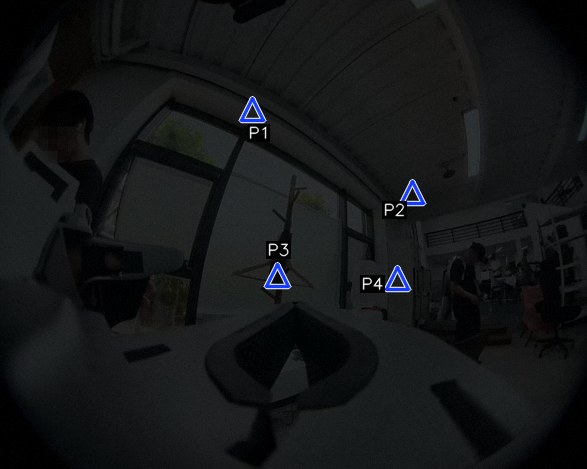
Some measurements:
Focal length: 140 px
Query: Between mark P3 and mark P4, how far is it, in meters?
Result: 2.31 m
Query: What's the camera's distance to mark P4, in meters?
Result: 1.98 m
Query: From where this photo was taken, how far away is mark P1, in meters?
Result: 1.15 m
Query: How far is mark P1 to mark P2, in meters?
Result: 3.14 m
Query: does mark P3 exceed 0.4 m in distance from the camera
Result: Yes
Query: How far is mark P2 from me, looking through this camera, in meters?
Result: 2.36 m
